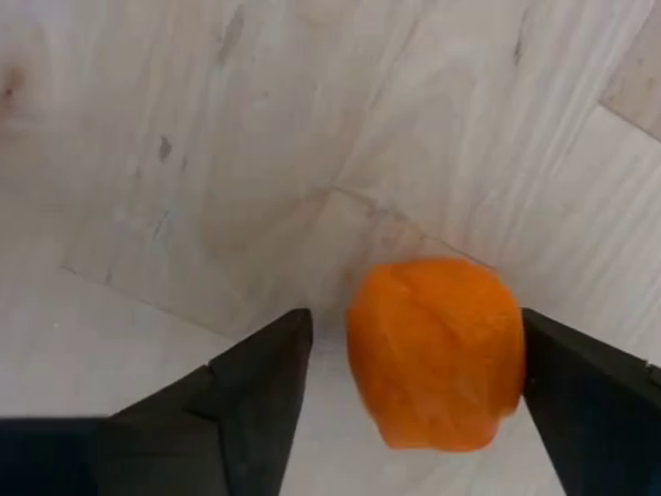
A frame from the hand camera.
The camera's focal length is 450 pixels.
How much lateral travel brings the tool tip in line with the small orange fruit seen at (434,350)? 3 mm to the right
